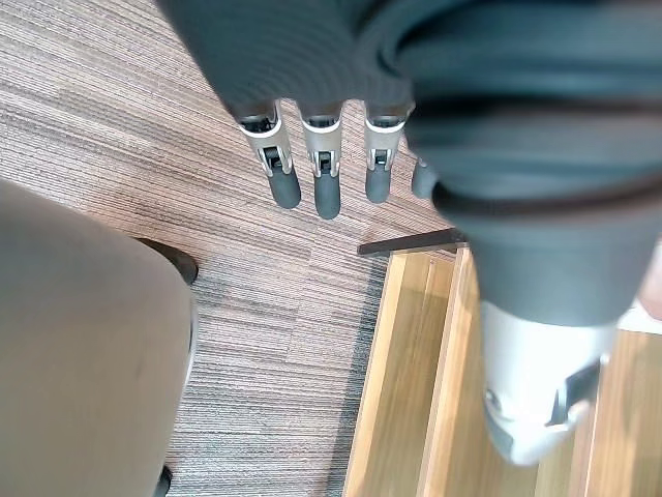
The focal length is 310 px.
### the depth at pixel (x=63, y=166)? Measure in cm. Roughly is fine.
45

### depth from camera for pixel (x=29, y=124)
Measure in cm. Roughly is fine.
43

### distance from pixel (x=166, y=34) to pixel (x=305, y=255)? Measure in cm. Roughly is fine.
43

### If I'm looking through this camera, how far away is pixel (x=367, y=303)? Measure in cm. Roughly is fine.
66

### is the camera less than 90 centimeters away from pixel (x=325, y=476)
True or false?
True

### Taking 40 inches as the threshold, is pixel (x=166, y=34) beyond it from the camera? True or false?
False

